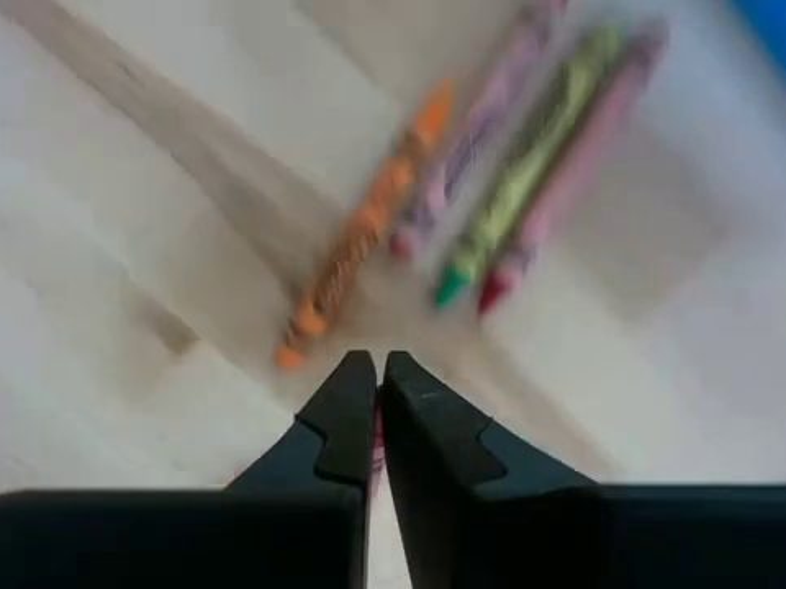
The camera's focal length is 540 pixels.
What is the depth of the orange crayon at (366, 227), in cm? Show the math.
Physical span ≈ 9.5 cm
Endpoints: (282, 367), (452, 85)
Span in pixels = sqrt((452 - 282)^2 + (367 - 85)^2) = 329 px
Distance from the camera = focal length * physical span / span in pixels = 540 * 9.5 / 329 = 15.6 cm
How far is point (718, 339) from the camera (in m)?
0.161
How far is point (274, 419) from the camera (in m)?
0.163
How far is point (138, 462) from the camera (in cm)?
16.4
